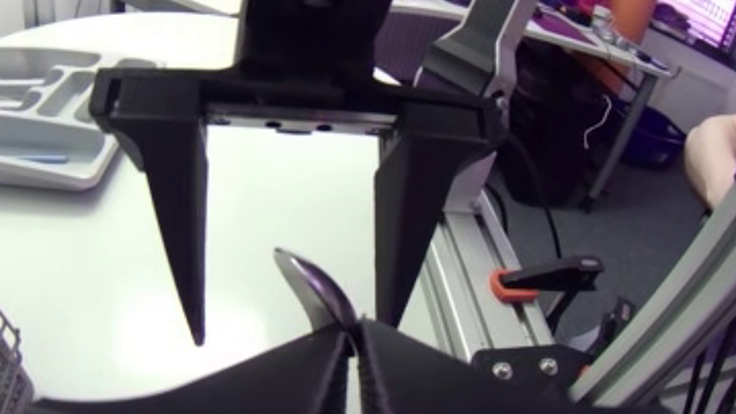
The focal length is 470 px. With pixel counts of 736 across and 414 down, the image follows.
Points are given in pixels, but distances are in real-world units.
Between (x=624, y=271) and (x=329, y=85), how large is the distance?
1.892m

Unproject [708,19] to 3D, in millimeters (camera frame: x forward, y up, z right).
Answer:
(2560, 1398, 2532)

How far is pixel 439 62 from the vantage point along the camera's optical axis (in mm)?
387

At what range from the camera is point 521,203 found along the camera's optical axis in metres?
1.908

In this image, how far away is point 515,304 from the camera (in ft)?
1.197

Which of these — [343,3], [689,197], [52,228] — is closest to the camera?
[343,3]

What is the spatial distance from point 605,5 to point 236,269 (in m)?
2.294

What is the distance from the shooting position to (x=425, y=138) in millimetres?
165

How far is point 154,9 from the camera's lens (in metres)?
1.095

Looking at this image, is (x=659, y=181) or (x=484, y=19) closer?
(x=484, y=19)

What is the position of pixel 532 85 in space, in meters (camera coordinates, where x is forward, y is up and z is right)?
(1.859, 0.523, 0.703)

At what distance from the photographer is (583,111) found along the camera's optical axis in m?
1.612

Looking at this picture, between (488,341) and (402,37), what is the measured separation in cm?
199.8

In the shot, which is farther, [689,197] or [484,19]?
[689,197]

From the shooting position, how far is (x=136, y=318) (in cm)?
31.7

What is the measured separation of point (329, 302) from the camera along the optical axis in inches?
4.10

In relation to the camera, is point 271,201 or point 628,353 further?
point 271,201

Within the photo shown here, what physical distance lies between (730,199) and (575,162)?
178.7cm

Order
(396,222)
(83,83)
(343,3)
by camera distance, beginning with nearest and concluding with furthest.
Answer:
(343,3)
(396,222)
(83,83)

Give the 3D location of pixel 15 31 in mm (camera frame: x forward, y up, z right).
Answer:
(919, 479, -941)

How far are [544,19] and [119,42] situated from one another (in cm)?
145.9

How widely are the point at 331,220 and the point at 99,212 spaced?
8.97 inches

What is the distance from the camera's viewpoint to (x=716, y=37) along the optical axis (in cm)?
265.8
